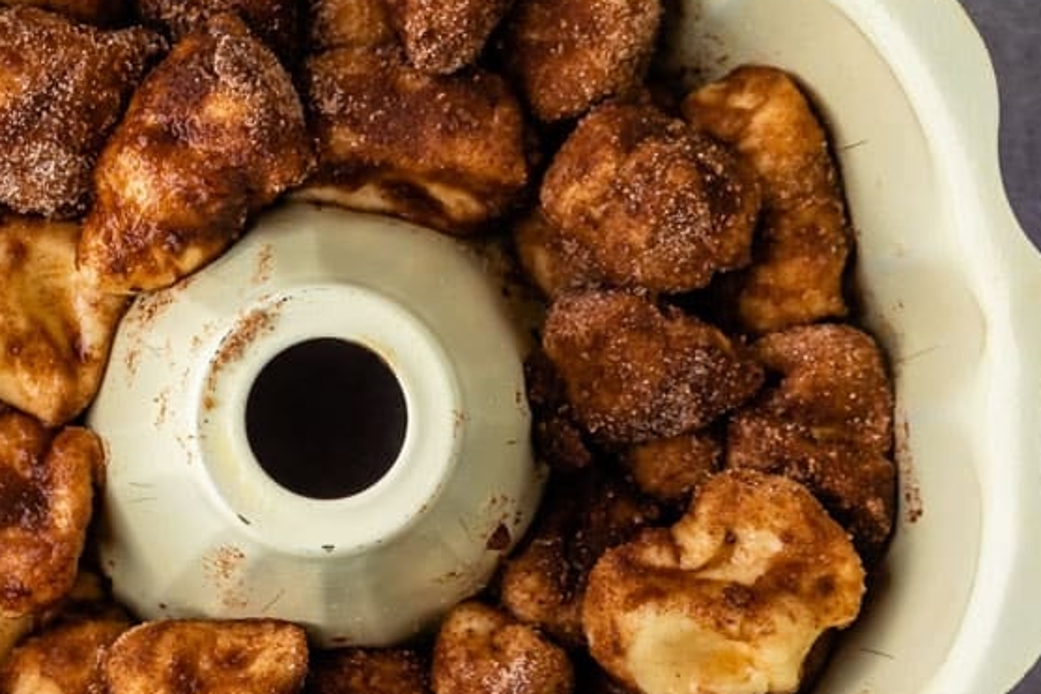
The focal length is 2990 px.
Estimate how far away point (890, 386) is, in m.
0.500
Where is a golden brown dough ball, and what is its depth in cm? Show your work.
Location: (193, 161)
Edges: (105, 290), (266, 49)
Size in the image = √((266 - 105)² + (290 - 49)²) = 290 px
Physical size ≈ 4.7 cm
Depth = focal length × physical size / size in the image = 2990 × 4.7 / 290 = 48.5 cm
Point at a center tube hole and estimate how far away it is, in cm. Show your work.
Location: (327, 419)
Edges: (249, 434), (404, 403)
Size in the image = √((404 - 249)² + (434 - 403)²) = 158 px
Physical size ≈ 3.0 cm
Depth = focal length × physical size / size in the image = 2990 × 3.0 / 158 = 56.8 cm
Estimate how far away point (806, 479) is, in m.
0.494
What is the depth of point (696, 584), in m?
0.485
